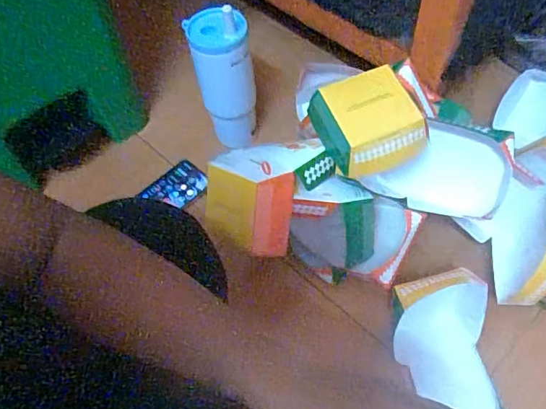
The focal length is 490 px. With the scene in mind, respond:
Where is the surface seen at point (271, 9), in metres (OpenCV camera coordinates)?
(-0.002, -0.379, 0.959)

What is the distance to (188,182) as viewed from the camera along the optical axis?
2.643ft

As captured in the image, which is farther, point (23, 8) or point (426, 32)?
point (426, 32)

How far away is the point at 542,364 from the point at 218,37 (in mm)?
638

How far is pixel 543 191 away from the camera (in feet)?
1.953

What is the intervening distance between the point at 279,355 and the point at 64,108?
0.483 meters

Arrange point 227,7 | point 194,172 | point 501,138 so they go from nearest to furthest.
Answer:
point 501,138
point 227,7
point 194,172

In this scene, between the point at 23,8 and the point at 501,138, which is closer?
the point at 501,138

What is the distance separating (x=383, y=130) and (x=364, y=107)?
0.119ft

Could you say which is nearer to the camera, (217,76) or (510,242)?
(510,242)

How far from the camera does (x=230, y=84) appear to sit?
2.407 feet

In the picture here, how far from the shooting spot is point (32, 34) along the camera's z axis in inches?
26.58

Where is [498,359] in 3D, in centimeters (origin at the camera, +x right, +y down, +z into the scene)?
(30.8, 21.2, 64.0)

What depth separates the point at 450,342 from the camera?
595 millimetres

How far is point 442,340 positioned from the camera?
59.6 centimetres

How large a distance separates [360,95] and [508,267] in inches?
12.32

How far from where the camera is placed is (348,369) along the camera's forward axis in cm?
61.8

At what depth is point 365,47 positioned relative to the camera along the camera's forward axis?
828mm

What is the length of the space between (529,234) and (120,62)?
666 millimetres

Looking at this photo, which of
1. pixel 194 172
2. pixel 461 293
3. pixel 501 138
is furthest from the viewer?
pixel 194 172

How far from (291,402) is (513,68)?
27.24 inches

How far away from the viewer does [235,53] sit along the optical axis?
687mm

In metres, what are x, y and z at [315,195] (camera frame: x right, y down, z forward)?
(0.052, -0.011, 0.584)
